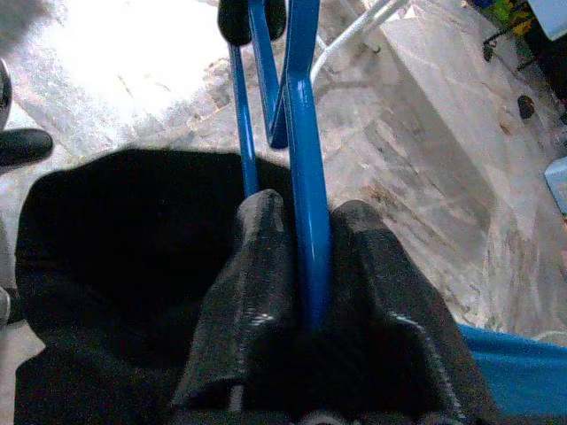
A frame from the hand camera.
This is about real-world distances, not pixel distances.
| spatial distance the point at (368, 75) to the point at (376, 150) | 28.6 cm |
| the point at (376, 150) camera depth | 123.4 cm |
| nearest to cam (the point at (292, 166)|the point at (76, 150)) | the point at (292, 166) |
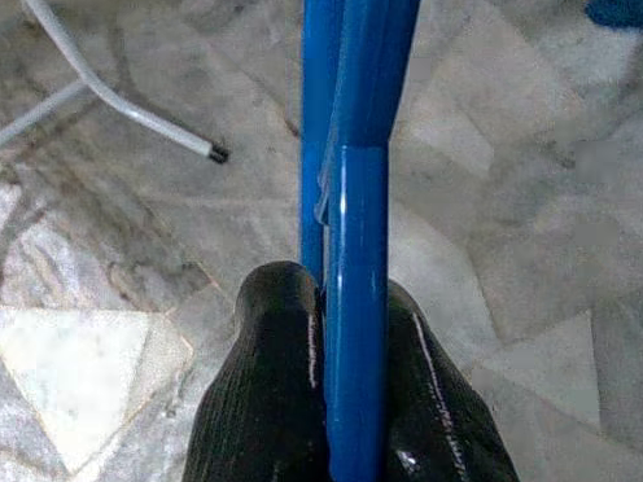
| spatial distance the point at (123, 388) to the point at (639, 18) | 93.4 cm |
| the point at (559, 42) camera depth | 102.2 cm |
| nearest to cam (the point at (642, 31)|the point at (123, 388)) | the point at (123, 388) |
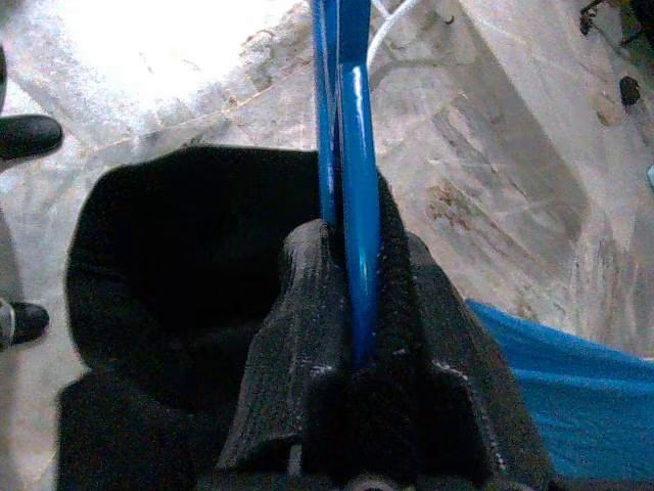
| spatial distance the point at (365, 138) to the point at (25, 98) | 86.9 cm |
| the point at (398, 223) camera depth | 7.0 cm |
| nearest to cam (the point at (25, 98)|the point at (365, 138)) | the point at (365, 138) |
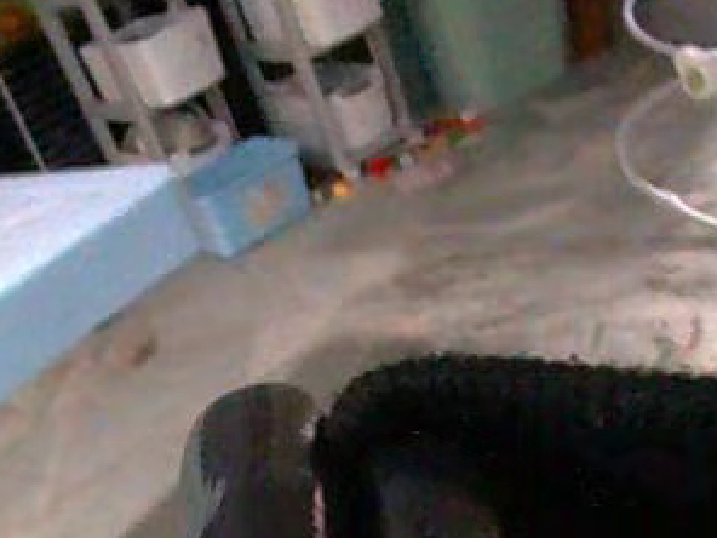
| spatial distance the point at (589, 481) to the point at (577, 444) | 0.3 cm |
| the point at (548, 435) camera depth | 7.6 cm |
